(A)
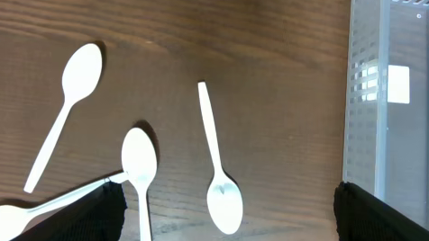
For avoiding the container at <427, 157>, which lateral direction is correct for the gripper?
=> Left.
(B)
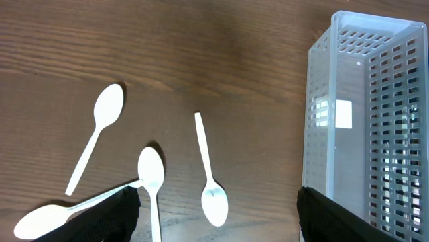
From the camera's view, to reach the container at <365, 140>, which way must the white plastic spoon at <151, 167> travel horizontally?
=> Right.
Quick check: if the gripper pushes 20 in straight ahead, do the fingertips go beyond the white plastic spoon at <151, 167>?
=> Yes.
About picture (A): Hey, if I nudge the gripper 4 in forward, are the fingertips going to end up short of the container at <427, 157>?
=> Yes.
